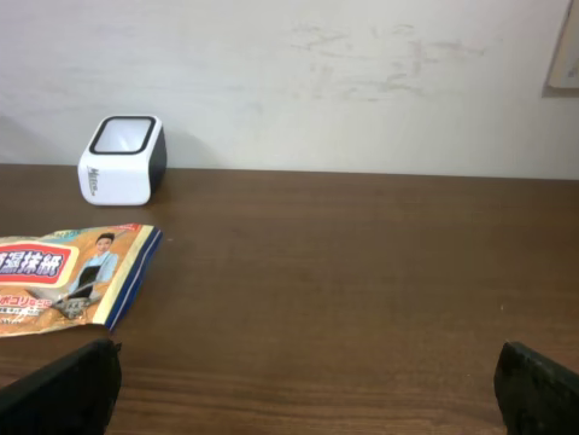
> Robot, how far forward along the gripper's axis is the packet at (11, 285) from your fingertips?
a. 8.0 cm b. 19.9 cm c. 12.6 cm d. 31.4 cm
b.
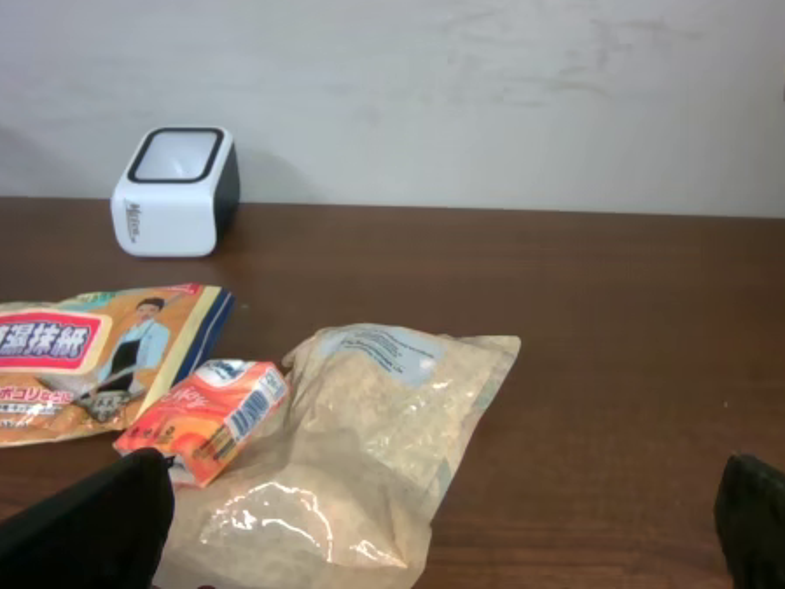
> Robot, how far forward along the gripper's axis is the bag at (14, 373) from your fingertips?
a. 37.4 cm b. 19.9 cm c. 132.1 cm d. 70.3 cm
b.
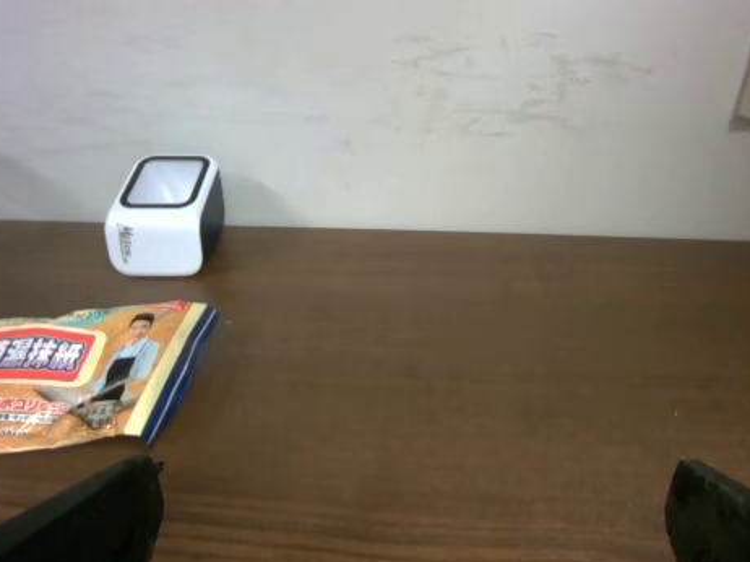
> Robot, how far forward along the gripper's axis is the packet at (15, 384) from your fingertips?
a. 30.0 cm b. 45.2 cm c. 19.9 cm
c.
